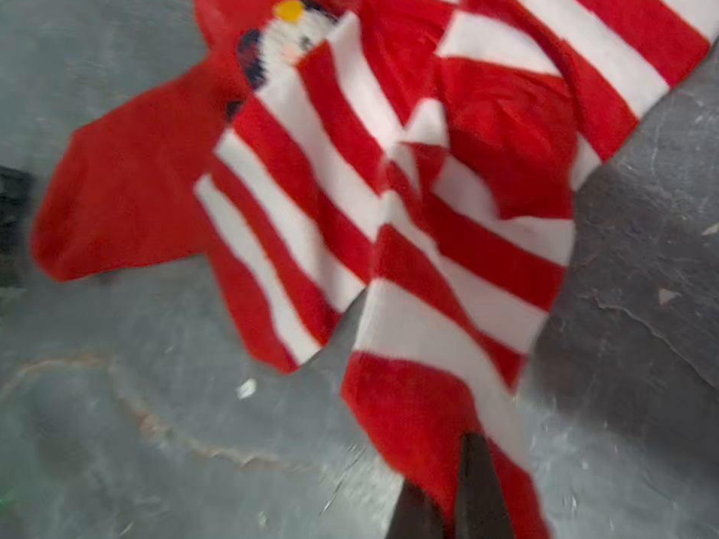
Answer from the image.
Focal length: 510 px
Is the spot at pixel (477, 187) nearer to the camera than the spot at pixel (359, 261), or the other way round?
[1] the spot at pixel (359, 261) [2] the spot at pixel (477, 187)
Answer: 2
